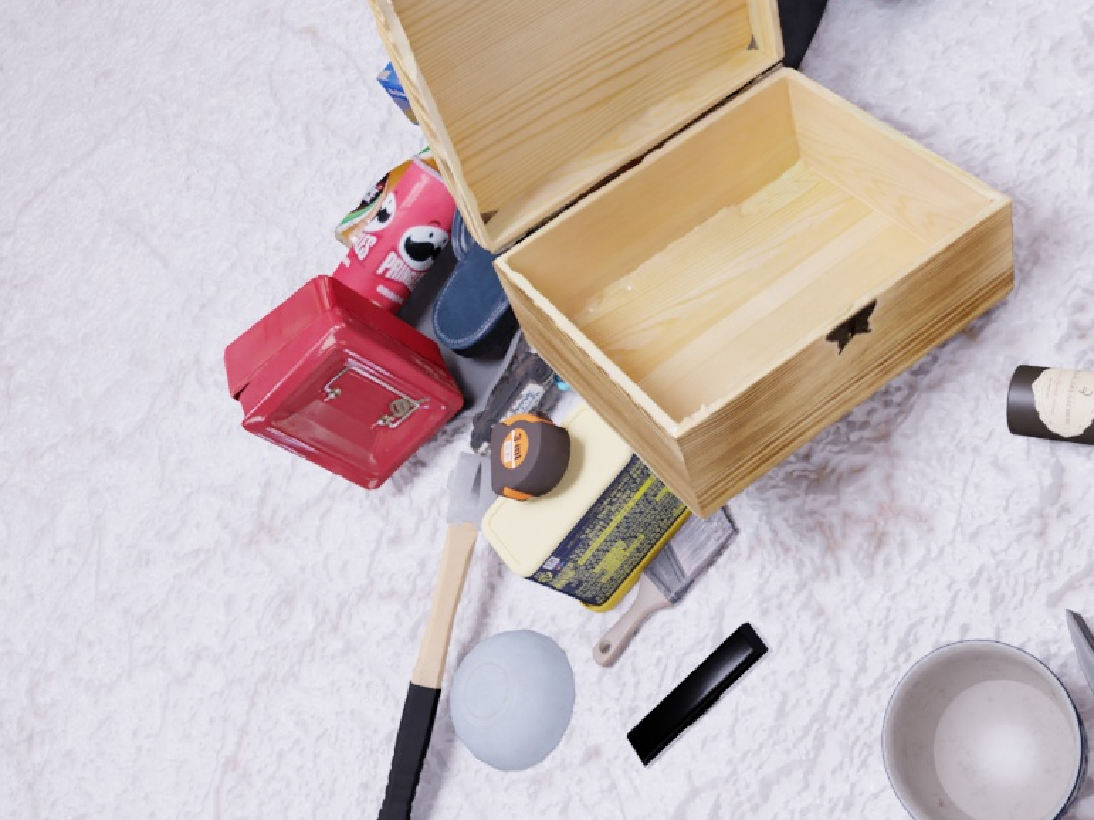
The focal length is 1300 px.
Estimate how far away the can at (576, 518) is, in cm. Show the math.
Endpoints: (628, 447), (516, 575)
Physical size ≈ 12.5 cm
Size in pixels = √((628 - 516)² + (575 - 447)²) = 170 px
Depth = focal length × physical size / size in pixels = 1300 × 12.5 / 170 = 95.6 cm
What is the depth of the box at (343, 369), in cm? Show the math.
Endpoints: (271, 311), (409, 458)
Physical size ≈ 16.8 cm
Size in pixels = √((409 - 271)² + (458 - 311)²) = 202 px
Depth = focal length × physical size / size in pixels = 1300 × 16.8 / 202 = 108.1 cm
